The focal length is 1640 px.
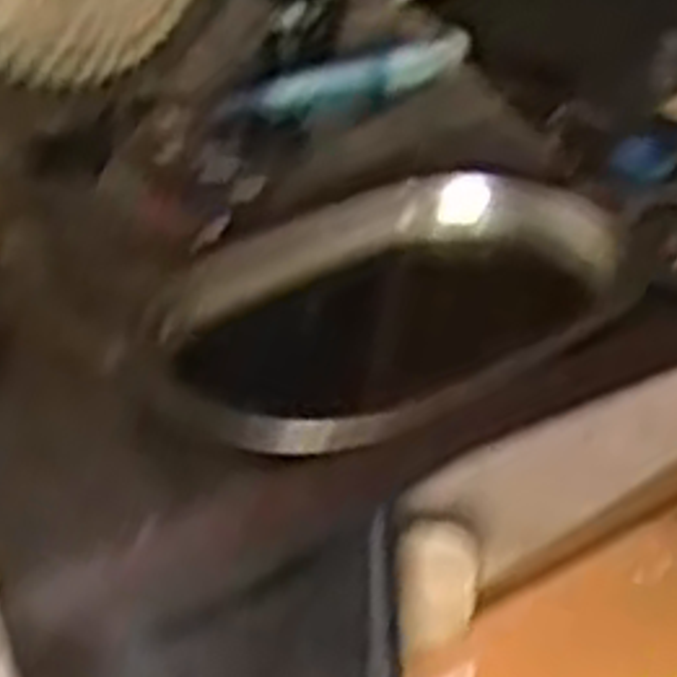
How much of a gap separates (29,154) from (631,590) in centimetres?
37.4

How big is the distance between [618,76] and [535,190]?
0.190 meters

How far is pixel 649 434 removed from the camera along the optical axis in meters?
0.803

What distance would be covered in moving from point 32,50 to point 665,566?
42.1 centimetres

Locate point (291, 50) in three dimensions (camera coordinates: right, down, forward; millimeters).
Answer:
(-25, -153, 867)

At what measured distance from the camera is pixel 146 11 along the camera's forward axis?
0.875 metres

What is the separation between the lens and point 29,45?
85.8cm

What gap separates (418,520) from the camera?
0.695m

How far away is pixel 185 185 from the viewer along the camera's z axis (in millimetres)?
808

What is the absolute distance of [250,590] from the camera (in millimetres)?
603

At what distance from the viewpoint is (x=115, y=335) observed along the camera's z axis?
66.7 centimetres

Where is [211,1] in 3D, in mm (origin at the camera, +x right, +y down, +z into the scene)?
(-73, -194, 932)

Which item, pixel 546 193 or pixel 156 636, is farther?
pixel 546 193

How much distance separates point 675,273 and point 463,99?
0.181 meters

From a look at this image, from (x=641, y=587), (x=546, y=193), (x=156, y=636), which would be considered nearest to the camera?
(x=156, y=636)

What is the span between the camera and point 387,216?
742 millimetres

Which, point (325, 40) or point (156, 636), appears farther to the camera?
point (325, 40)

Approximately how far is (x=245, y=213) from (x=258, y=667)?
0.771 feet

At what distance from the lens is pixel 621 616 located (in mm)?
838

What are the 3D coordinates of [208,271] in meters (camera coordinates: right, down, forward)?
(-0.055, -0.029, 0.689)

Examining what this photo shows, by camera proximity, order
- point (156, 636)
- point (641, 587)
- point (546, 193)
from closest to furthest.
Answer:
1. point (156, 636)
2. point (546, 193)
3. point (641, 587)

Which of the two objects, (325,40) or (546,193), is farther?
(325,40)

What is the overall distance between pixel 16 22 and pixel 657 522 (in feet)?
1.368
